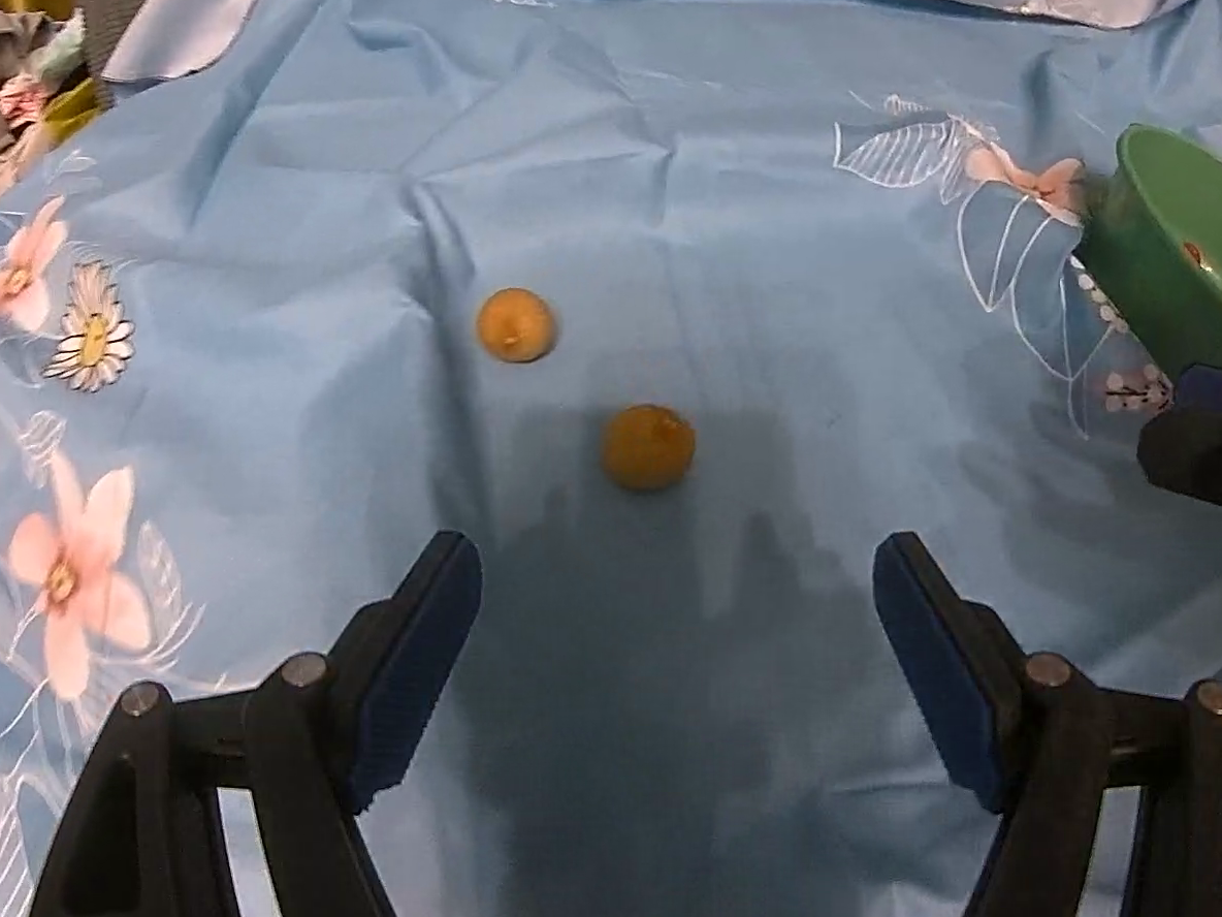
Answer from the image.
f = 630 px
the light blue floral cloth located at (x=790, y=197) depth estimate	11.0 inches
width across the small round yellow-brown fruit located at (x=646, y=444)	1.1 inches
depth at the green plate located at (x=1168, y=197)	11.8 inches
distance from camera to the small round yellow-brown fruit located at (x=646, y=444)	7.2 inches
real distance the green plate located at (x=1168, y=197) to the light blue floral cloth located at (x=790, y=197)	10.2 inches
